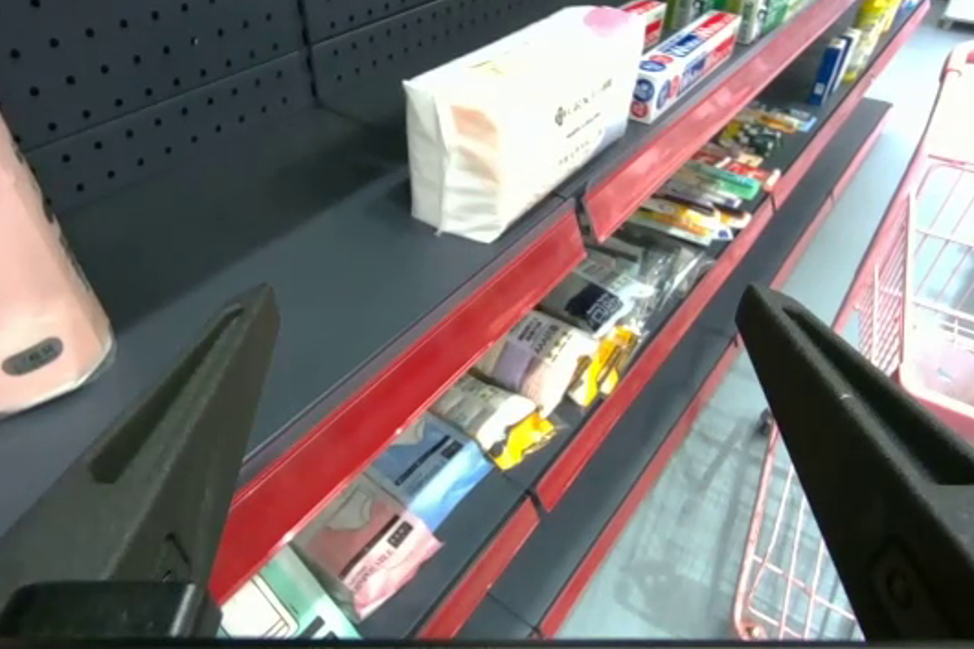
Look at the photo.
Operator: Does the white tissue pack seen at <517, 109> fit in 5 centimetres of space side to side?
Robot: Nope
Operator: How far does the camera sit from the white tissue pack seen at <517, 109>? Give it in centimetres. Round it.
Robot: 37 centimetres
